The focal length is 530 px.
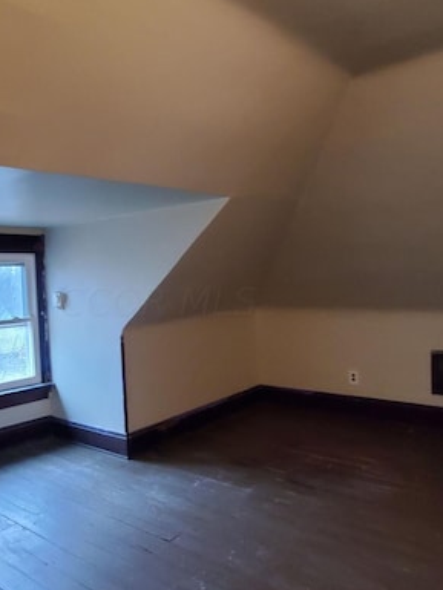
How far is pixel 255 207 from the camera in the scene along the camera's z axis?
11.2ft

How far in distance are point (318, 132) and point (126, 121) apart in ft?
4.55

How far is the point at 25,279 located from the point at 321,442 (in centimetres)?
253

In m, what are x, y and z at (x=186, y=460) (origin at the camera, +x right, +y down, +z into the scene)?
(-0.26, 1.12, 3.58)

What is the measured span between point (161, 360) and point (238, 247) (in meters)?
1.00

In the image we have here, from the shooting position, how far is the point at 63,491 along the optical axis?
3056mm

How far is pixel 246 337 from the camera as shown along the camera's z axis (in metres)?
4.93

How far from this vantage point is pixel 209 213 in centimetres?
315

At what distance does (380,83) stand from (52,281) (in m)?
2.56

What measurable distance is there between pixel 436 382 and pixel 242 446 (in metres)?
1.58

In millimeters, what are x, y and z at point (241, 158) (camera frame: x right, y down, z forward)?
(89, -729, 2896)

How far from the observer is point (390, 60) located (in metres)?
2.71

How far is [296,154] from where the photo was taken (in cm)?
322

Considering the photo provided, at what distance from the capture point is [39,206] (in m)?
2.98

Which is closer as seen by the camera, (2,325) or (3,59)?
(3,59)

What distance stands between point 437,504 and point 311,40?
7.93ft

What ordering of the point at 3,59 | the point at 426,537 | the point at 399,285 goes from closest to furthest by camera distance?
the point at 3,59, the point at 426,537, the point at 399,285

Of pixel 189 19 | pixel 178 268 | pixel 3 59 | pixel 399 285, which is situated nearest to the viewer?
pixel 3 59

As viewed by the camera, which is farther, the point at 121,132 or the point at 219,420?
the point at 219,420

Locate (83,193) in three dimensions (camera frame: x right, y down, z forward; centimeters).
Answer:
(-73, -53, 272)

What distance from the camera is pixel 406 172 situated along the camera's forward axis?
3302 mm

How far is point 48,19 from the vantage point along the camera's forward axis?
63.0 inches

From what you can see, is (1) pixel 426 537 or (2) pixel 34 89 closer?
(2) pixel 34 89
